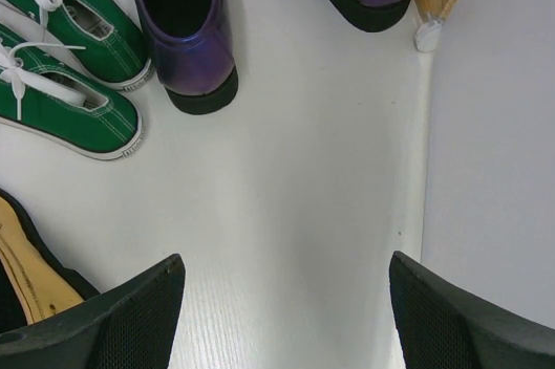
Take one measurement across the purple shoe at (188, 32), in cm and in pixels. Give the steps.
Physical span ≈ 6.7 cm
Edges: (147, 38), (228, 28)
Span in the image = √((228 − 147)² + (38 − 28)²) = 82 px
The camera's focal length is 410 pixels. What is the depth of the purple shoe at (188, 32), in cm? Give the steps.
Distance from the camera = focal length × physical span ÷ span in the image = 410 × 6.7 ÷ 82 = 33.5 cm
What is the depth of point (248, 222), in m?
0.40
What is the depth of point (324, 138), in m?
0.41
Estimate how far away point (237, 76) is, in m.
0.41
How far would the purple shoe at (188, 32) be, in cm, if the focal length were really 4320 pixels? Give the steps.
Distance from the camera = focal length × physical span ÷ span in the image = 4320 × 6.7 ÷ 82 = 353.0 cm
